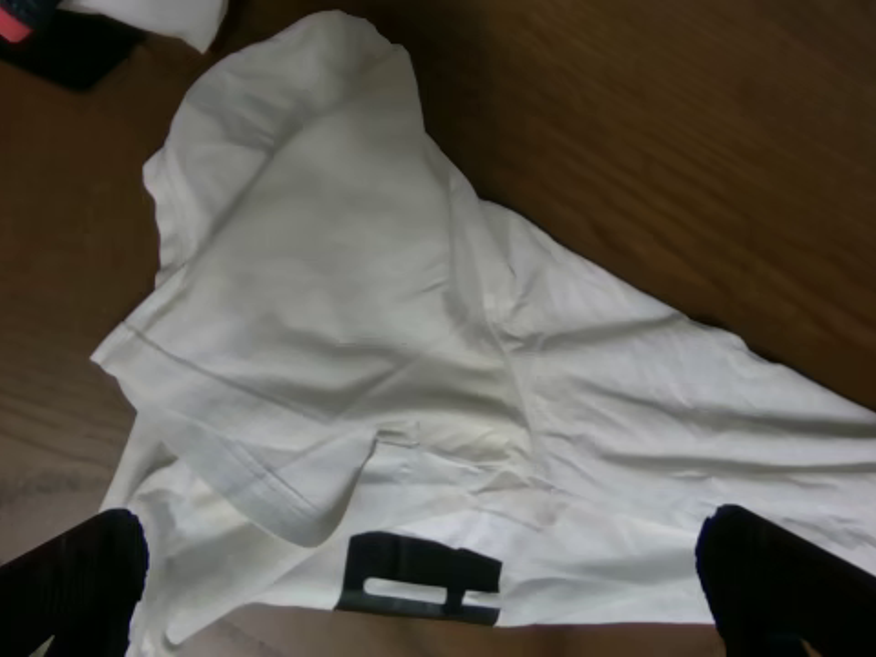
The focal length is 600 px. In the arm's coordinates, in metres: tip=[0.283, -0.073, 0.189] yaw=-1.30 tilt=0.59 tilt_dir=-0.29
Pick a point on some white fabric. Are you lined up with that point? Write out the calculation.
White fabric: pixel (396, 375)
Spot straight below the gripper: (286, 420)
Error right in the image ≈ 0.052 m
Error up in the image ≈ 0.019 m
Image right, in the arm's axes = (cos(yaw), sin(yaw)) = (cos(-1.30), sin(-1.30)) = (0.267, -0.964)
Image up, in the arm's axes = (-sin(yaw), cos(yaw)) = (0.964, 0.267)
Move = error right · image right + error up · image up = 0.052 · (0.267, -0.964) + 0.019 · (0.964, 0.267) = (0.032, -0.045) m
New position = tip + move = (0.283, -0.073) + (0.032, -0.045) = (0.315, -0.118) m
Distance to move = √(0.032² + (-0.045)²) = 0.055 m
Lined up (within 0.02 m)? 0.055 ≥ 0.02, so no
